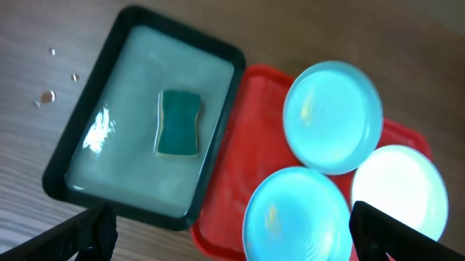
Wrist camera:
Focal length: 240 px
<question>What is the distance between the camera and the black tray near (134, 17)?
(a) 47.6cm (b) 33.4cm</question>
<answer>b</answer>
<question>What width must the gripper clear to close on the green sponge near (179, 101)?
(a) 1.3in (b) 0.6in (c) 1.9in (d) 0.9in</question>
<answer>c</answer>
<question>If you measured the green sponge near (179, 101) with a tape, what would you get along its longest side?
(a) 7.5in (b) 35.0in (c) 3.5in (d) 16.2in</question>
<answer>c</answer>
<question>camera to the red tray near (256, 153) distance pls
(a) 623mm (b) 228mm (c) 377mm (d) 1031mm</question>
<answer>c</answer>
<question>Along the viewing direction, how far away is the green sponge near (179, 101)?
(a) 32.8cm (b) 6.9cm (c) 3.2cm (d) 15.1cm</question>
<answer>a</answer>
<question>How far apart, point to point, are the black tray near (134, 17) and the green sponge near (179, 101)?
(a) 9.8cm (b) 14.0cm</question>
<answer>b</answer>
